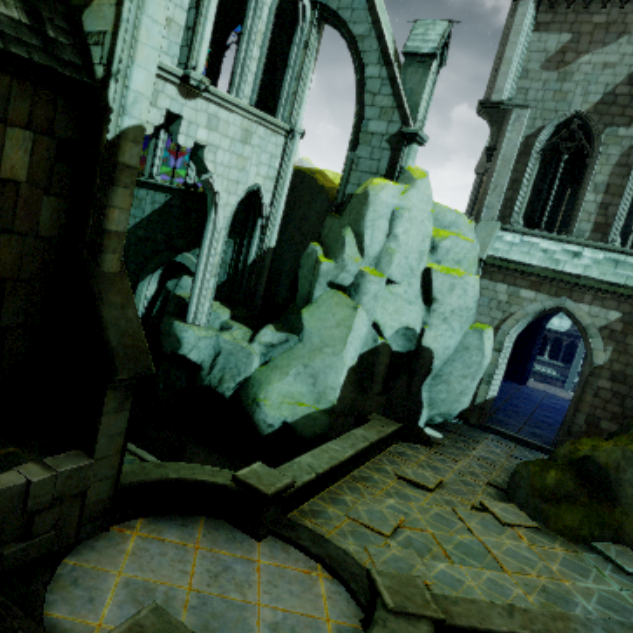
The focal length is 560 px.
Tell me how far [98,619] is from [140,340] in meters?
4.13

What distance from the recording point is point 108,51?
26.9ft

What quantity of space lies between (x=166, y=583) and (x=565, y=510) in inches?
415

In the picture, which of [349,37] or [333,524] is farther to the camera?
[349,37]

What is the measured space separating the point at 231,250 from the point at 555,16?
14401mm

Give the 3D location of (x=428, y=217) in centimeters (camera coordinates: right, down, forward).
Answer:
(346, -320, 1865)

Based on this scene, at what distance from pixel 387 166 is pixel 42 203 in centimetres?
1258

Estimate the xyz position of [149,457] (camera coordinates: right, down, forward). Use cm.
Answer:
(-346, 290, 1105)

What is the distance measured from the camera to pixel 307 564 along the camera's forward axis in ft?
34.0

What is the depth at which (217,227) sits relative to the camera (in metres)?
18.3

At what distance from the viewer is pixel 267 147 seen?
19477mm

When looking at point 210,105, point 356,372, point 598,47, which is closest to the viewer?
point 210,105

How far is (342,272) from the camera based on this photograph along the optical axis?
1738 cm

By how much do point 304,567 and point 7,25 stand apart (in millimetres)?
9976

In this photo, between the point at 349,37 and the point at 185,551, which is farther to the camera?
the point at 349,37

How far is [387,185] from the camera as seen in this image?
1733cm

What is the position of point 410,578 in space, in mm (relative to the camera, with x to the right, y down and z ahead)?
(1448, 4219, 9284)

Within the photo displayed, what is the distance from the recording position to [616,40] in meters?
20.7

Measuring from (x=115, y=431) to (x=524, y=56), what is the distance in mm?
20308

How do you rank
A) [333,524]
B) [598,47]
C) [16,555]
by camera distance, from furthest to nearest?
[598,47]
[333,524]
[16,555]

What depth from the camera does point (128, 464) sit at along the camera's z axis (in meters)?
10.4

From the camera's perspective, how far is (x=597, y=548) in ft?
46.1

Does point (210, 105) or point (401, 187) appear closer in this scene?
point (210, 105)
